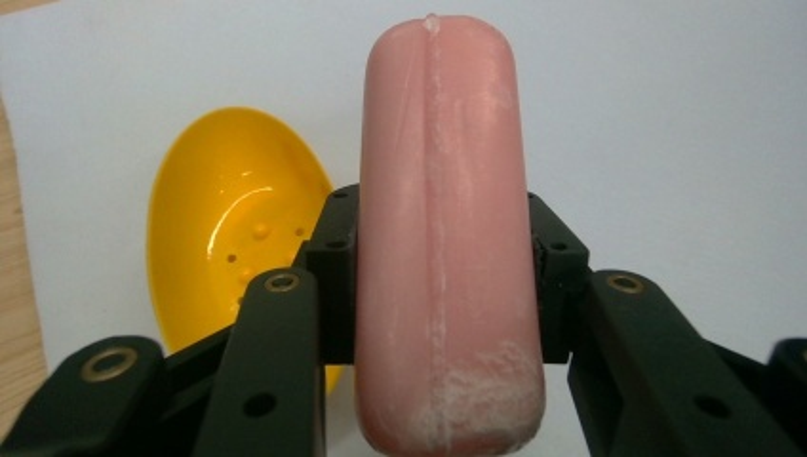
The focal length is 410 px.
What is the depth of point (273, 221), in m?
0.188
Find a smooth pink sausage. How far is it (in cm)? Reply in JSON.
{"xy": [442, 229], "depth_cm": 7.3}
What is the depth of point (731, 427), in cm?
4.7
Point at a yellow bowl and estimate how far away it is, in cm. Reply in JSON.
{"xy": [225, 229], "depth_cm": 18.4}
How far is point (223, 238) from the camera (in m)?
0.183
